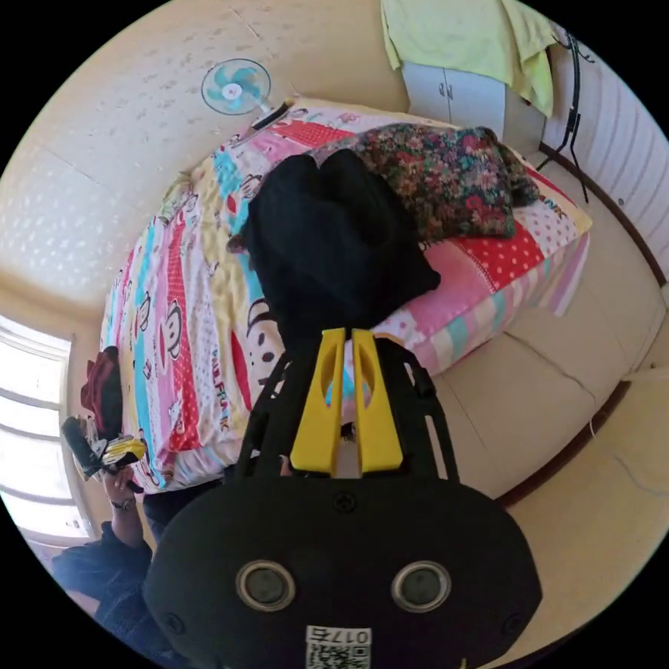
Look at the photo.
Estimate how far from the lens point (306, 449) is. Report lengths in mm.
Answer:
Roughly 62 mm
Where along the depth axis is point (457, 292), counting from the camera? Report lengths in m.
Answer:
Roughly 0.208 m
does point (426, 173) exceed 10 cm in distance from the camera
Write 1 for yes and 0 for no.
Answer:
1
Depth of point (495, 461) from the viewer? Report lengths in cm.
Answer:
Roughly 53.8 cm
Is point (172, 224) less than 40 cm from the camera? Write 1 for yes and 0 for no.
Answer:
0
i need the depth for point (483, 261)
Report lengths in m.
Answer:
Roughly 0.199 m
